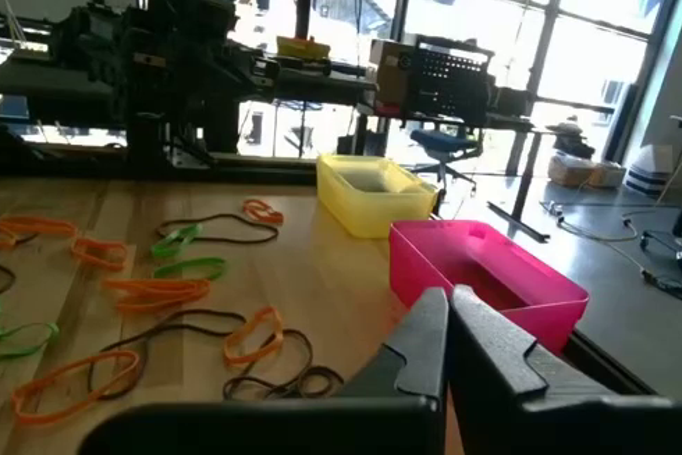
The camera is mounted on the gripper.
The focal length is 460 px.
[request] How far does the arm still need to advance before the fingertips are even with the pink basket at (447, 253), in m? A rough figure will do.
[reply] 0.39 metres
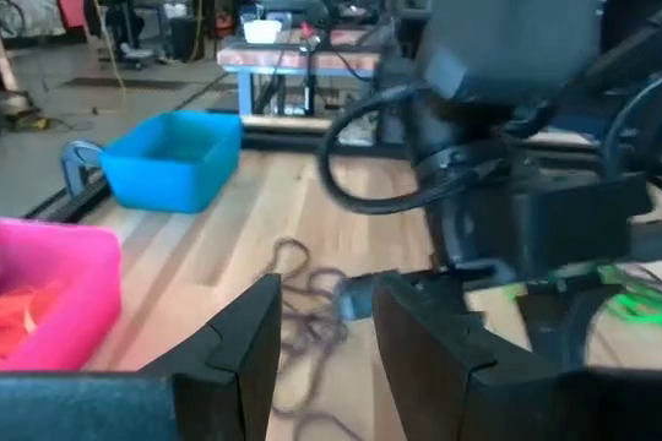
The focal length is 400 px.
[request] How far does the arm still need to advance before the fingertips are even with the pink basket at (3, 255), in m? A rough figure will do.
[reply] 0.20 metres
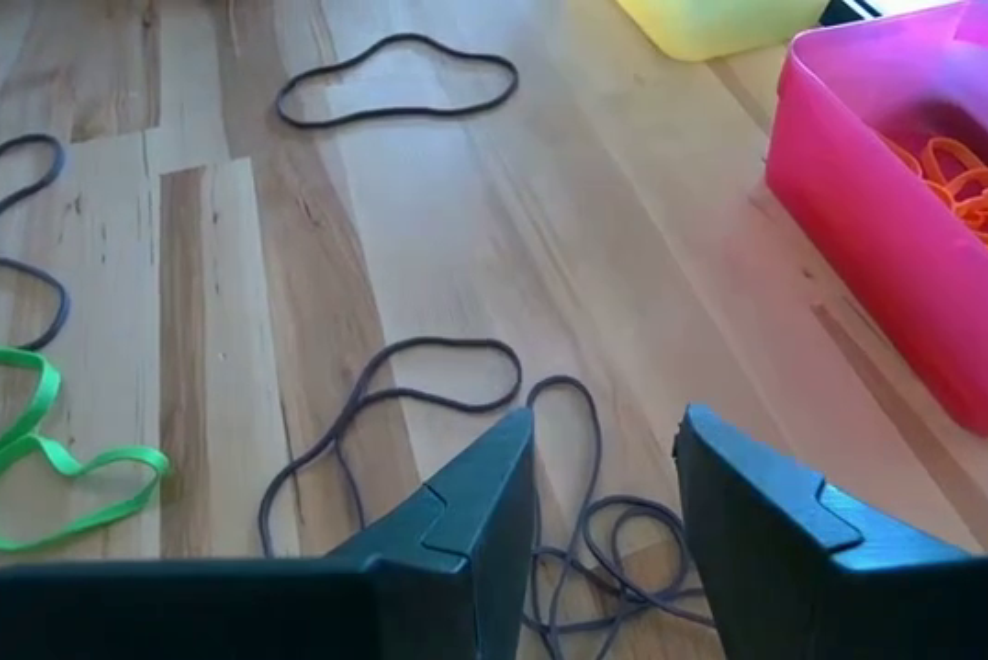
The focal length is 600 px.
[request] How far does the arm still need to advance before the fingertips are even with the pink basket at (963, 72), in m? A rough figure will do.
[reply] 0.23 metres
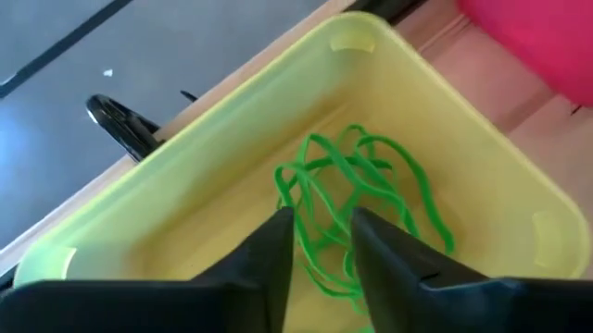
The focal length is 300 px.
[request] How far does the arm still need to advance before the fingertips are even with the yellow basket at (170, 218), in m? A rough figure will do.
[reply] 0.06 metres
